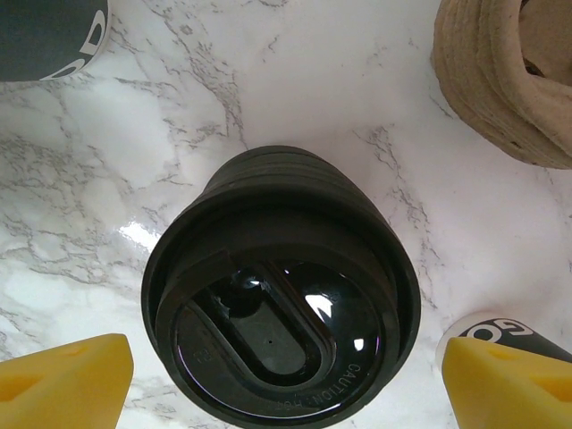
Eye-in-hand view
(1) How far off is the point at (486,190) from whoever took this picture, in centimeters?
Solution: Depth: 20.9 centimeters.
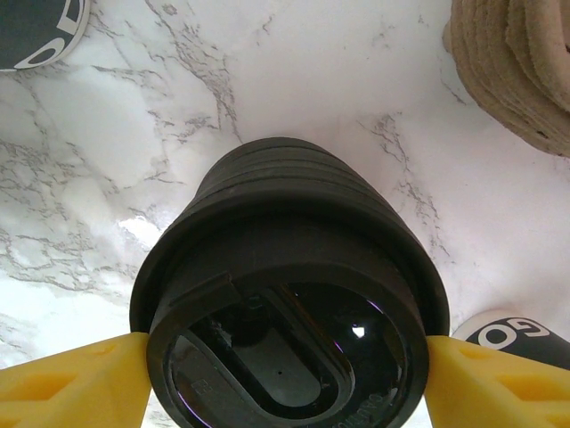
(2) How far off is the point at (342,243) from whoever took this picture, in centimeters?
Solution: Depth: 7.9 centimeters.
